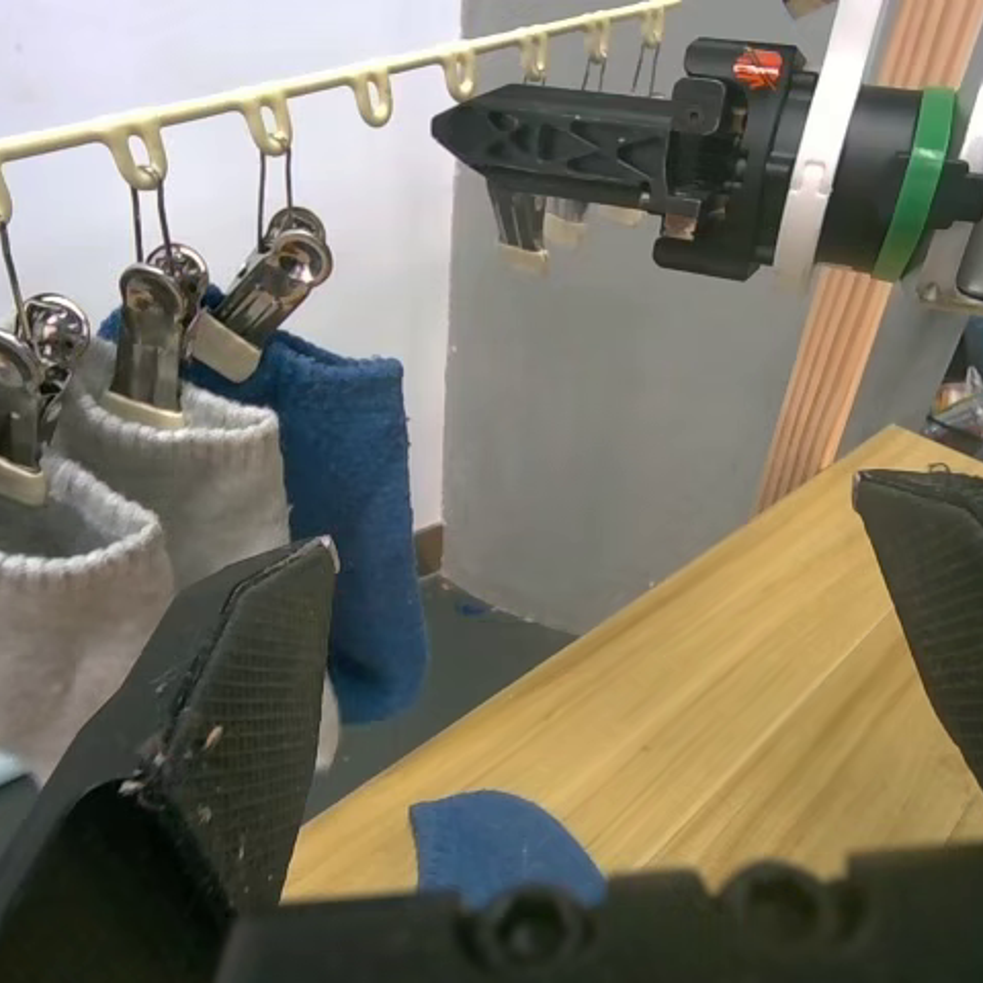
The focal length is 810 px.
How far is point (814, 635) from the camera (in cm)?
42.8
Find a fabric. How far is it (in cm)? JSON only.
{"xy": [486, 844], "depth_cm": 29.9}
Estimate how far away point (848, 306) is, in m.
0.528
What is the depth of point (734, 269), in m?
0.229
